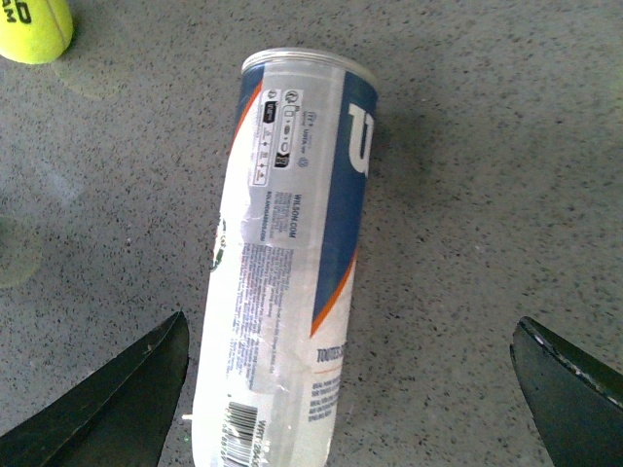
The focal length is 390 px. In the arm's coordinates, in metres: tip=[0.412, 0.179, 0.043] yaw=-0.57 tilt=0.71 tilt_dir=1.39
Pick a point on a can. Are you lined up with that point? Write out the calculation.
Can: at (277, 306)
Where the gripper would land if lowered straight down: (395, 304)
Gap right in the image ≈ -0.045 m
Gap up in the image ≈ 0.001 m
Image right, in the arm's axes = (cos(yaw), sin(yaw)) = (cos(-0.57), sin(-0.57)) = (0.842, -0.540)
Image up, in the arm's axes = (-sin(yaw), cos(yaw)) = (0.540, 0.842)
Move = gap right × image right + gap up × image up = -0.045 × (0.842, -0.540) + 0.001 × (0.540, 0.842) = (-0.037, 0.025) m
New position = tip + move = (0.412, 0.179) + (-0.037, 0.025) = (0.375, 0.204) m
Length of the move = √((-0.037)² + 0.025²) = 0.045 m
Lined up (within 0.02 m)? 0.045 ≥ 0.02, so no
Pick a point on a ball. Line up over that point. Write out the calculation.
Ball: at (35, 26)
Where the gripper would land if lowered straight down: (395, 304)
Gap right in the image ≈ -0.249 m
Gap up in the image ≈ 0.194 m
Image right, in the arm's axes = (cos(yaw), sin(yaw)) = (cos(-0.57), sin(-0.57)) = (0.842, -0.540)
Image up, in the arm's axes = (-sin(yaw), cos(yaw)) = (0.540, 0.842)
Move = gap right × image right + gap up × image up = -0.249 × (0.842, -0.540) + 0.194 × (0.540, 0.842) = (-0.105, 0.298) m
New position = tip + move = (0.412, 0.179) + (-0.105, 0.298) = (0.307, 0.477) m
Length of the move = √((-0.105)² + 0.298²) = 0.316 m
Lined up already (within 0.02 m)? 0.316 ≥ 0.02, so no
